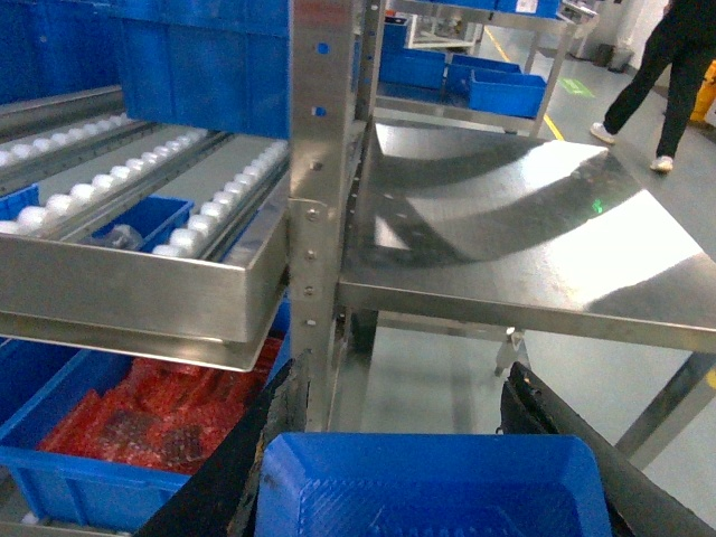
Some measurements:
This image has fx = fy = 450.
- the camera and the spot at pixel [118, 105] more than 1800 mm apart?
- Nope
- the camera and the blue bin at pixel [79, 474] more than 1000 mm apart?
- Nope
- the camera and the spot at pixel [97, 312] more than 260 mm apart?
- Yep
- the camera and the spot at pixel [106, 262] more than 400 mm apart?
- Nope
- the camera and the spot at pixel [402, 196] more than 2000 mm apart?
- Nope
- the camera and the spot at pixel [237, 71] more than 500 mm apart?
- Yep
